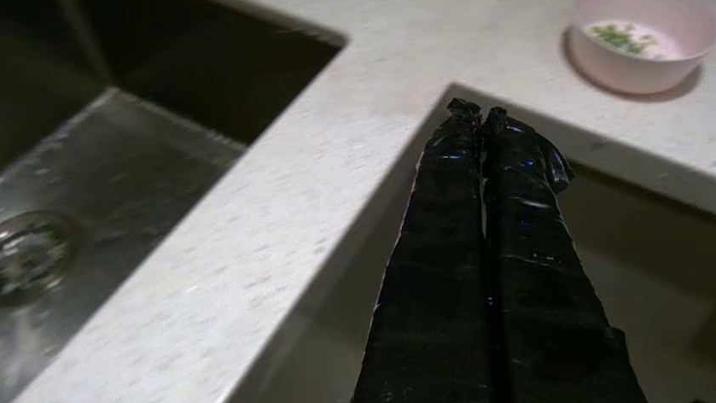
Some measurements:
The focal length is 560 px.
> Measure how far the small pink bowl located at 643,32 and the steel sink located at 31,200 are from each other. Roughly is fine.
64 centimetres.
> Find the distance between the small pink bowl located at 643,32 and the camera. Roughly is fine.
46 centimetres.
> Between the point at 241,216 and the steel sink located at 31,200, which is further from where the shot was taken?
The steel sink located at 31,200.
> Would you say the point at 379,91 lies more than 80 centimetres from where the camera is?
No.
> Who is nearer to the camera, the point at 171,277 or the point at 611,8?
The point at 171,277.
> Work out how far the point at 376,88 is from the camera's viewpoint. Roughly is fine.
44 centimetres.
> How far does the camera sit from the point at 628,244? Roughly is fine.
48 centimetres.
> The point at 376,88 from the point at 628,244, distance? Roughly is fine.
26 centimetres.
